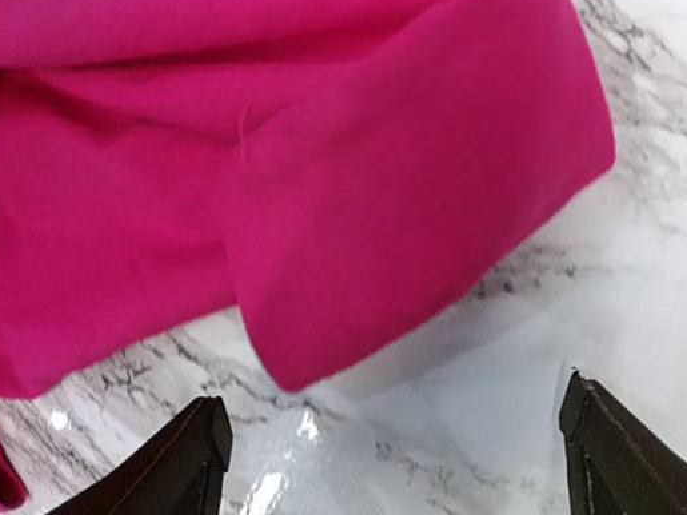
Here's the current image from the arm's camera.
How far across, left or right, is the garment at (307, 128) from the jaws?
left: 1.8 cm
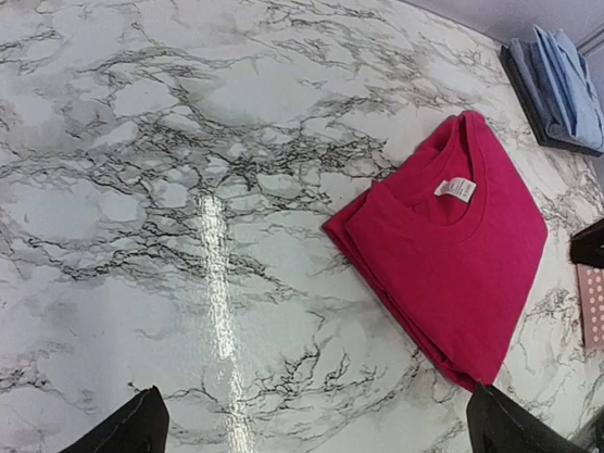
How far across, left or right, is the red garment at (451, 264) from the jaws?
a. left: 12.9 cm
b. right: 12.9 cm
b.
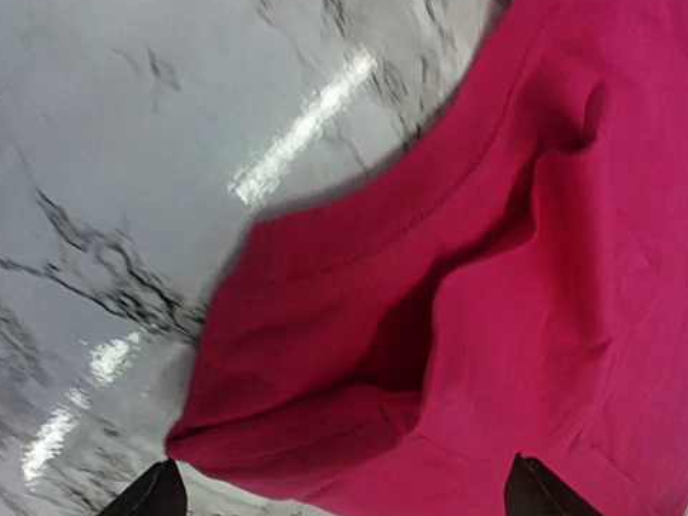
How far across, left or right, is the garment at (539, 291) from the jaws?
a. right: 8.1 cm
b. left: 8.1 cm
a.
